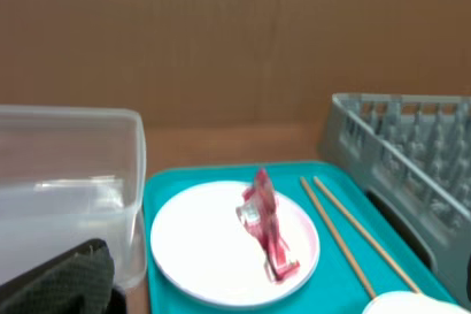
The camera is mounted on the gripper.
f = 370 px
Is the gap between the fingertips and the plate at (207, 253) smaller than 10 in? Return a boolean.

False

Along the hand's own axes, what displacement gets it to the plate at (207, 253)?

3.6 in left, then 9.0 in down, then 9.2 in forward

